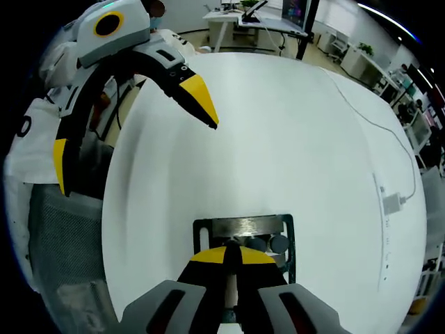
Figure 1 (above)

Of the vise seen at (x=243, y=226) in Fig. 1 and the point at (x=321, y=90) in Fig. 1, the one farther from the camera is the point at (x=321, y=90) in Fig. 1.
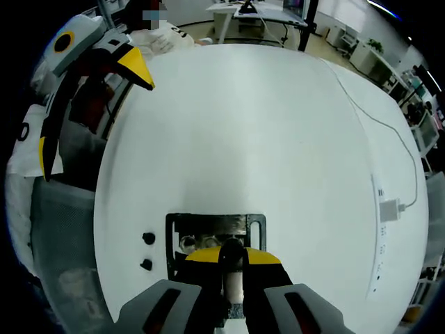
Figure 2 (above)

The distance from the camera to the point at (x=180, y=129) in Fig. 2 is 231 mm.
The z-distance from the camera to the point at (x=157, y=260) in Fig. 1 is 169 mm.
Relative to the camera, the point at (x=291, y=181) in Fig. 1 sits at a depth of 212 mm.
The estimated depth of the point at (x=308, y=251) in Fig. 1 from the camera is 177 mm.
